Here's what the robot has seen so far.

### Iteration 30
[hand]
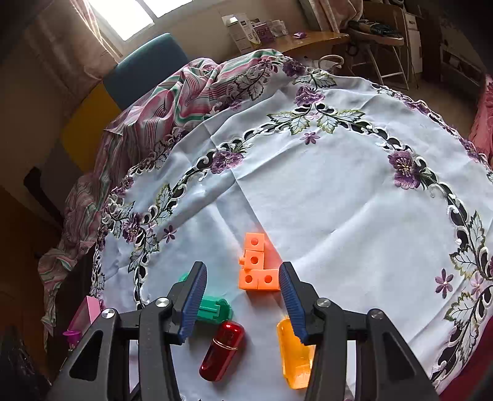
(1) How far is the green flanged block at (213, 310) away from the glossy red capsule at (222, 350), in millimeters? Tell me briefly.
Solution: The distance is about 42 mm.
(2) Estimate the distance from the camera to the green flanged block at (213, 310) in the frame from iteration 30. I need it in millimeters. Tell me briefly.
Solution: Estimated at 162 mm.
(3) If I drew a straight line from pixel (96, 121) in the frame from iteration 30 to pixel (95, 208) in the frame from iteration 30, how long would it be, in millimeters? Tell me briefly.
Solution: approx 428 mm

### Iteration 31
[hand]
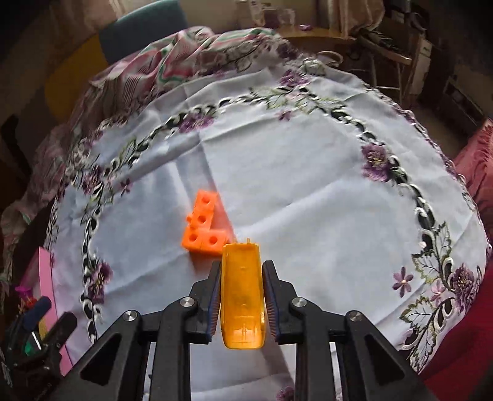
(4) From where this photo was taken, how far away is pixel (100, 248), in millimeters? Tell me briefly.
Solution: Roughly 208 mm.
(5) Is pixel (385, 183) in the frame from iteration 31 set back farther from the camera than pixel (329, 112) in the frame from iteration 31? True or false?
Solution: False.
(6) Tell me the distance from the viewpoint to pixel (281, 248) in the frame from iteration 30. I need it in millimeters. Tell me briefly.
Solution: Close to 198 mm.
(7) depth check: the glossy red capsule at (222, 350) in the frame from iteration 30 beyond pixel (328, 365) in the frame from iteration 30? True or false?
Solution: True.
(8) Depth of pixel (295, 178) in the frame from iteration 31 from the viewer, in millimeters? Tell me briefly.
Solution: Maybe 199 mm.
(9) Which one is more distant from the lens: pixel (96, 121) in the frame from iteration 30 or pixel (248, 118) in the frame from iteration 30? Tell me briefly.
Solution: My answer is pixel (96, 121) in the frame from iteration 30.
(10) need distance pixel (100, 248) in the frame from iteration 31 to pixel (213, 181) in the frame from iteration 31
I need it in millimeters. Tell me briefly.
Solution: About 185 mm, straight-line.
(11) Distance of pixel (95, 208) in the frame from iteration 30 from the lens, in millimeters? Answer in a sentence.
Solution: Pixel (95, 208) in the frame from iteration 30 sits about 538 mm away.
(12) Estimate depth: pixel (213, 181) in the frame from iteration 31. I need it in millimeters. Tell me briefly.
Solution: It's roughly 217 mm from the lens.
